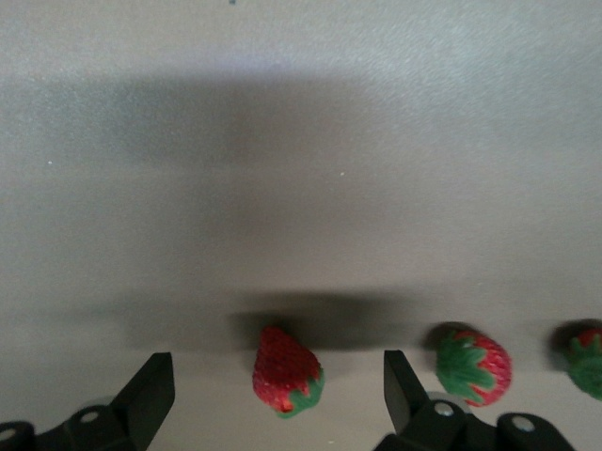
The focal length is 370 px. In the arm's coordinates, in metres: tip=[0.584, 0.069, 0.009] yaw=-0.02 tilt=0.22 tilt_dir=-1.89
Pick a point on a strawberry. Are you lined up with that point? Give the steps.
Strawberry: pixel (287, 375)
Where the gripper would land: (279, 359)
Offset right in the picture: about 0.005 m
Offset up in the picture: about 0.002 m
Picture right, in the arm's axes = (cos(yaw), sin(yaw)) = (cos(-0.02), sin(-0.02)) = (1.000, -0.020)
Picture up, in the arm's axes = (-sin(yaw), cos(yaw)) = (0.020, 1.000)
Move = offset right * picture right + offset up * picture up = 0.005 * (1.000, -0.020) + 0.002 * (0.020, 1.000) = (0.005, 0.002) m
Goal = tip + move = (0.584, 0.069) + (0.005, 0.002) = (0.589, 0.071) m
Length of the move = sqrt(0.005^2 + 0.002^2) = 0.005 m
Lined up (within 0.02 m)? 0.005 < 0.02, so yes
